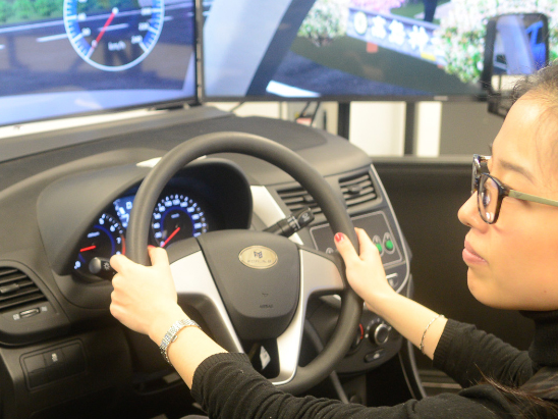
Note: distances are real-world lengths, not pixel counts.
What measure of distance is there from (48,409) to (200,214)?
17.3 inches

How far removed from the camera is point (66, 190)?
4.68 ft

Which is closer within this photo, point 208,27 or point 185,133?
point 185,133

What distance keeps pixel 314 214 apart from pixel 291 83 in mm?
876

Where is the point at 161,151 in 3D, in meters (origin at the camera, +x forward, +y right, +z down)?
(1.72, -0.23, -0.11)

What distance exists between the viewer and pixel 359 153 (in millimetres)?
1957

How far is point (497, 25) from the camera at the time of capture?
234cm

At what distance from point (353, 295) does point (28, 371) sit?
53 centimetres

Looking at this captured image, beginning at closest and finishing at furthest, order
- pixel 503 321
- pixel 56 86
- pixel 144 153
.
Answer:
pixel 144 153 → pixel 56 86 → pixel 503 321

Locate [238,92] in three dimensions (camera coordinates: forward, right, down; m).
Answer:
(2.43, -0.12, -0.32)

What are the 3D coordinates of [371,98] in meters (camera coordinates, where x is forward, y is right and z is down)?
(2.44, 0.24, -0.29)

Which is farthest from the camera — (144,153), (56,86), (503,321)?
(503,321)

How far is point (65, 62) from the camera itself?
6.92 feet

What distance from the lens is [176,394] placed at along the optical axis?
1696 millimetres

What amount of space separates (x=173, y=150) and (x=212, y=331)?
28 centimetres

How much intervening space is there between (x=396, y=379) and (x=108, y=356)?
970 millimetres

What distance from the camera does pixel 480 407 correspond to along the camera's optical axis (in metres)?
0.93

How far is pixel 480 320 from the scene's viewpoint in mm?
2665

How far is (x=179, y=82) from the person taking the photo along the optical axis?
2.37m

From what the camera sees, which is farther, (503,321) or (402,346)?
(503,321)

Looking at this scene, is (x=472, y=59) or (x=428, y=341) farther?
(x=472, y=59)

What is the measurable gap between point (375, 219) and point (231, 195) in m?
0.43

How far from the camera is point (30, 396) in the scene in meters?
1.36
